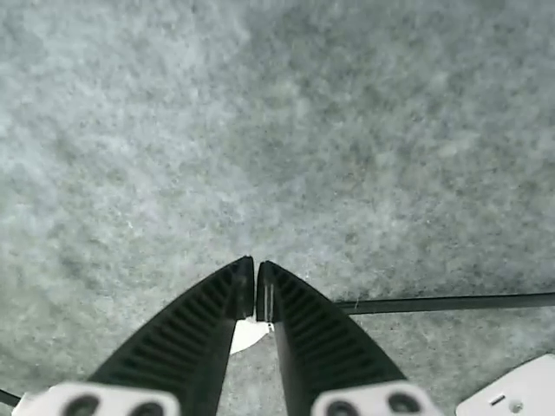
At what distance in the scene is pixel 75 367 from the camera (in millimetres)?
180

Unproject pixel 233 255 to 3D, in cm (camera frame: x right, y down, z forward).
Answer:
(-1.5, 2.0, 14.9)

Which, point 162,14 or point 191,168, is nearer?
point 162,14

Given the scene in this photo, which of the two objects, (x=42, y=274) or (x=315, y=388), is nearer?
(x=315, y=388)

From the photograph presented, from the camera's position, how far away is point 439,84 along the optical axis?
11.9 cm

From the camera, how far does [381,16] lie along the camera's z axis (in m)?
0.112

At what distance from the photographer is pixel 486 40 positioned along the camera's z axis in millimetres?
114

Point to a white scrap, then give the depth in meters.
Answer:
(244, 336), 0.167 meters

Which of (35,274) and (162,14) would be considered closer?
(162,14)

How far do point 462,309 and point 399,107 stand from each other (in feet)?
0.287

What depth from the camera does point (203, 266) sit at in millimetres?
152

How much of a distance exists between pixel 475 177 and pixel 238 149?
0.262ft

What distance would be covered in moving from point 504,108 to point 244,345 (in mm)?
132

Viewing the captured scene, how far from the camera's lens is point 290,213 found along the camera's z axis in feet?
0.462

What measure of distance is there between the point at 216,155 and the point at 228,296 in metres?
0.048

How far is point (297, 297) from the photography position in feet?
0.360

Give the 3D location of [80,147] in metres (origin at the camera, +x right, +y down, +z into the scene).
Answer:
(-0.065, -0.019, 0.132)

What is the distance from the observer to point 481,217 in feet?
0.455
